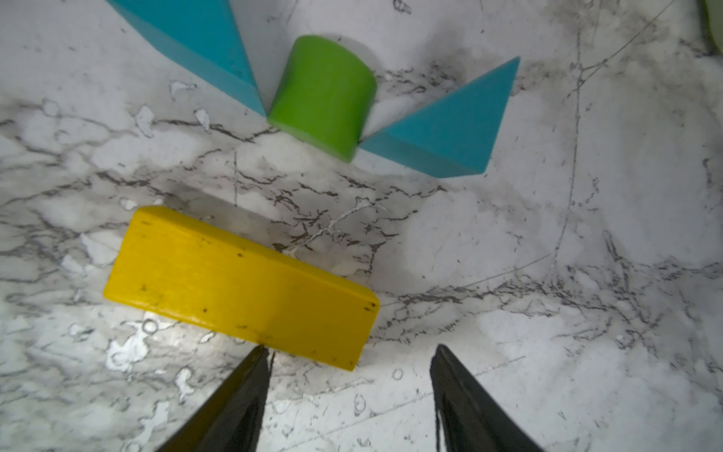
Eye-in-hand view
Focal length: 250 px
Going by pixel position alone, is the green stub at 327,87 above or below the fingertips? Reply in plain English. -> The green stub at 327,87 appears above the fingertips in the image.
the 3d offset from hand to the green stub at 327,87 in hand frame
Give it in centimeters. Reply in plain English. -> The move that takes the tool tip to the green stub at 327,87, in its own frame, is 1.0 centimeters to the left, 8.7 centimeters up and 3.2 centimeters forward.
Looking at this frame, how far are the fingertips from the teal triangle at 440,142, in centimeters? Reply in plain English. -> Straight-line range from the fingertips to the teal triangle at 440,142: 8.1 centimeters.
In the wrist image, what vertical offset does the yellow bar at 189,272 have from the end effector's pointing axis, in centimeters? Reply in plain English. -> Relative to where the jaws point in the wrist view, the yellow bar at 189,272 is 3.7 centimeters up.
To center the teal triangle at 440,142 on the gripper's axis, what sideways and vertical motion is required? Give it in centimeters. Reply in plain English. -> Aligning the claw with the teal triangle at 440,142 in the gripper frame takes 2.8 centimeters to the right and 7.2 centimeters up.
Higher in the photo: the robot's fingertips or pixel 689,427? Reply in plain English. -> In the photo, the robot's fingertips appear higher than pixel 689,427.
